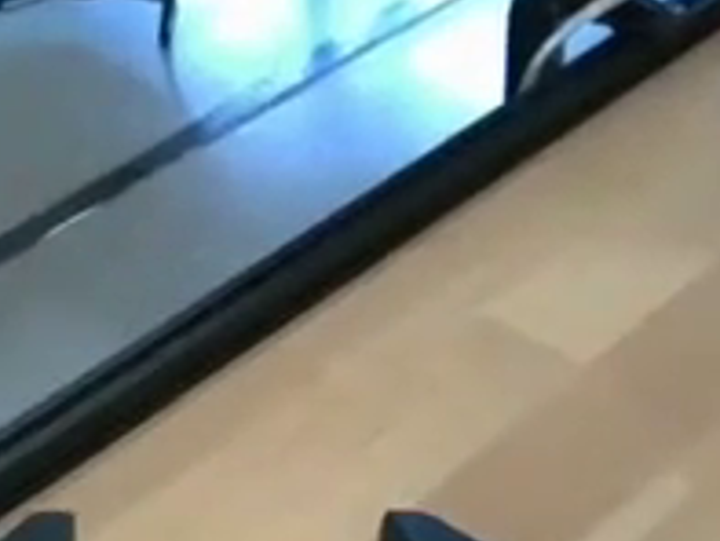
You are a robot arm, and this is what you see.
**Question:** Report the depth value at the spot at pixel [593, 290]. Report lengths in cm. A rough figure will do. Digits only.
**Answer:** 49

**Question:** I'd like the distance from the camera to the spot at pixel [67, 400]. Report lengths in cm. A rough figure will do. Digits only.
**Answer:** 42

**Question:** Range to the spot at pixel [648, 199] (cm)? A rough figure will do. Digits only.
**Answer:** 53

